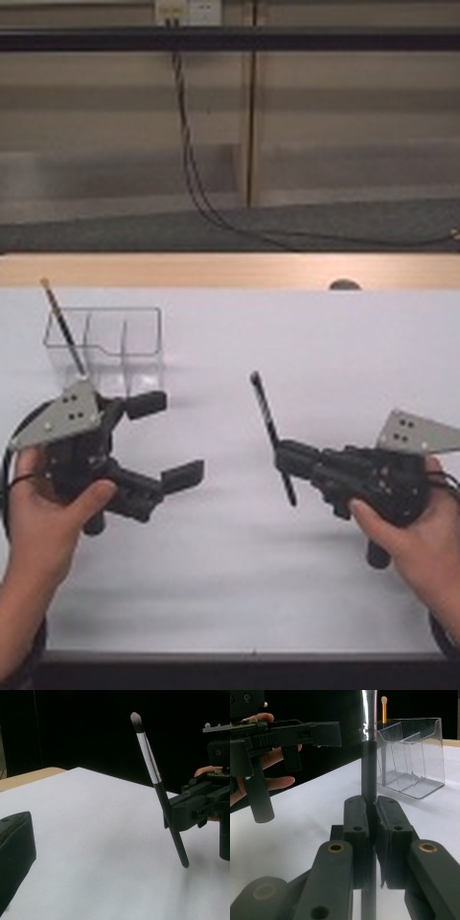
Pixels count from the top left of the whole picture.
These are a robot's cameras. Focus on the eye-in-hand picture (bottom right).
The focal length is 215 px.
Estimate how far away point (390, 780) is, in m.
0.343
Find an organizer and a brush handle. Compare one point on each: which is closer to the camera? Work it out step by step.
Organizer: at (411, 757), depth ~ 28.3 cm
Brush handle: at (369, 772), depth ~ 8.7 cm
Depths: 8.7 < 28.3
Answer: brush handle
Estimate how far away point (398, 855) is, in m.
0.075
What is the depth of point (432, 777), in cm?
30.9
